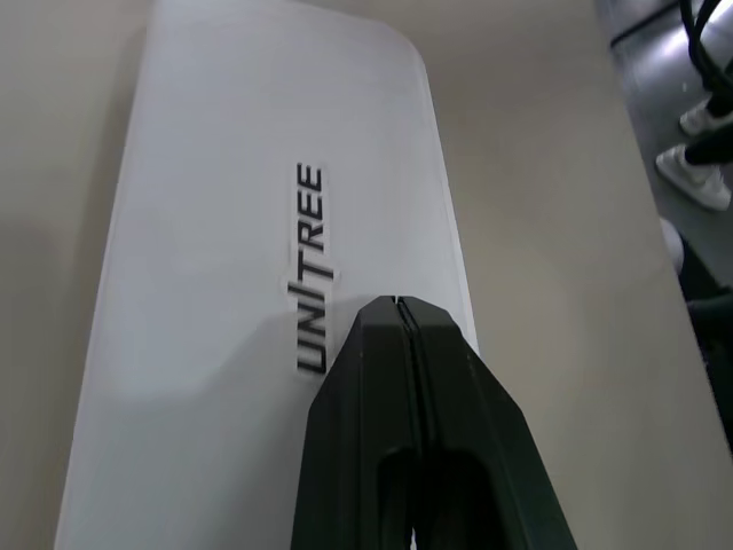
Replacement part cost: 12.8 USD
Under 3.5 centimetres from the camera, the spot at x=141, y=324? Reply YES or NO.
NO
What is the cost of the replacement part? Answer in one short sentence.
The replacement part costs 12.8 USD.
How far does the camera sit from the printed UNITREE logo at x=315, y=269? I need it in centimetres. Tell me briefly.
The camera is 9.8 centimetres from the printed UNITREE logo at x=315, y=269.
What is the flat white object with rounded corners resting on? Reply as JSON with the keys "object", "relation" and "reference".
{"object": "flat white object", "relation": "on", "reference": "beige surface"}
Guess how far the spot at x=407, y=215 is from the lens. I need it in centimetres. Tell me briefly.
11.3 centimetres, roughly.
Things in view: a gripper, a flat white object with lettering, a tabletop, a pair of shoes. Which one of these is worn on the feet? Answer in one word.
Shoes
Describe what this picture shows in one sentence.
A dark gripper points down at a flat white rounded rectangular object marked UNITREE, which lies on a beige surface, with someone's white shoes visible off to the side.
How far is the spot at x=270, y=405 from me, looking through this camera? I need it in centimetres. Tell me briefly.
I'd estimate 8.4 centimetres.
